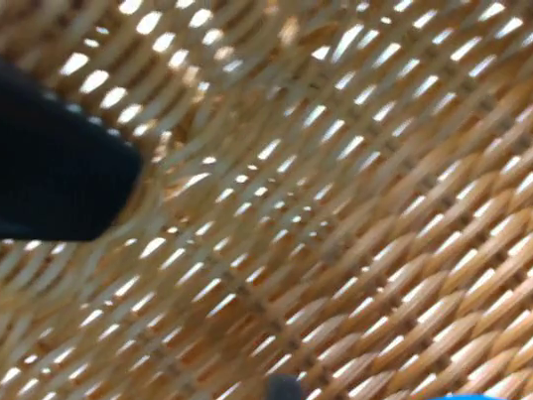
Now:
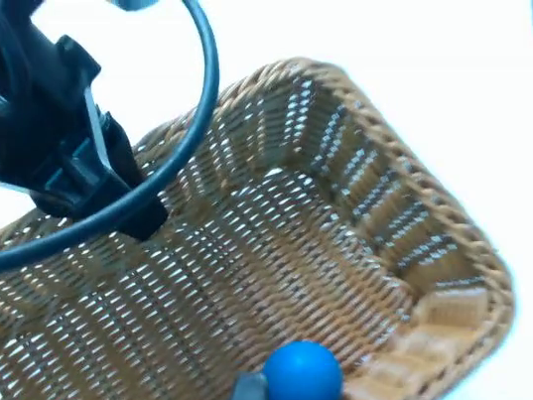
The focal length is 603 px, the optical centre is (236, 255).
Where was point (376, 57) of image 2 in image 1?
out of view
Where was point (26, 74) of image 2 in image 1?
out of view
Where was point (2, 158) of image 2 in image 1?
moved
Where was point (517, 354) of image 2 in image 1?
out of view
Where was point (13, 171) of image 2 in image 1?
moved
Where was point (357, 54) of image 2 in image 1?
out of view
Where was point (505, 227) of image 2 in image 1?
out of view
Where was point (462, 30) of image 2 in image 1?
out of view
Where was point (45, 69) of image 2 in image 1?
out of view
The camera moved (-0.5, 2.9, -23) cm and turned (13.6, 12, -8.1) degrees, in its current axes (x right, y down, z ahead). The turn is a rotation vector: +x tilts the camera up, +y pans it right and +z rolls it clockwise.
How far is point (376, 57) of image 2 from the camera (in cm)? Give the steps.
In image 1: out of view, so can't triangulate
Depth by eye ≈ 54.6 cm
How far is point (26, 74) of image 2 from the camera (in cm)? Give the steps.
In image 1: out of view, so can't triangulate
Depth by eye ≈ 24.3 cm
